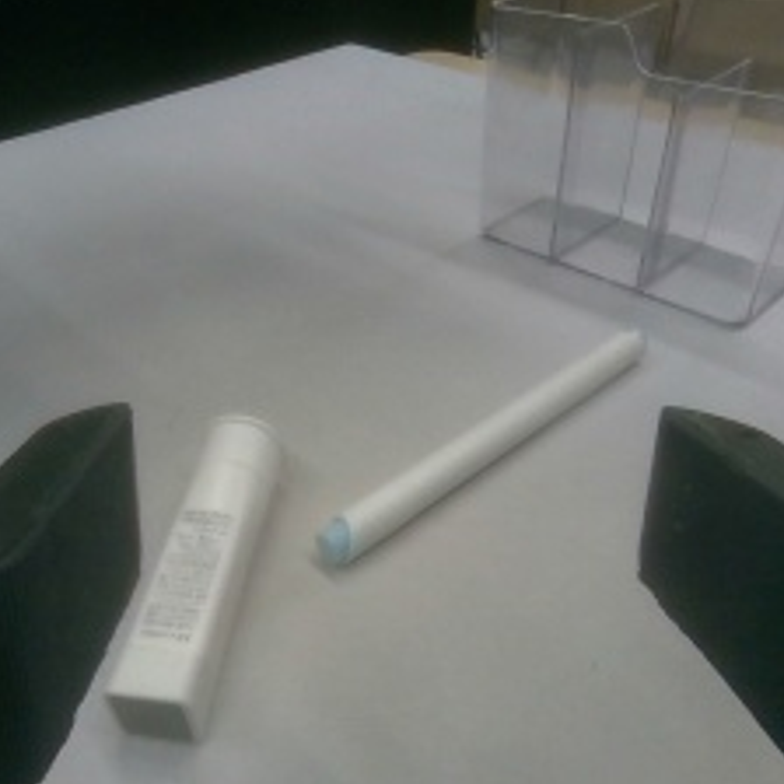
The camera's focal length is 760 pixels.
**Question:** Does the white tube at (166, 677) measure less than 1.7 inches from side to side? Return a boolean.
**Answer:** True

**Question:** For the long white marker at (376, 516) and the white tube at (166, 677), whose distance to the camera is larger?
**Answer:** long white marker

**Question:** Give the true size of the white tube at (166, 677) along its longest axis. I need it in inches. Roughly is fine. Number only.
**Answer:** 3

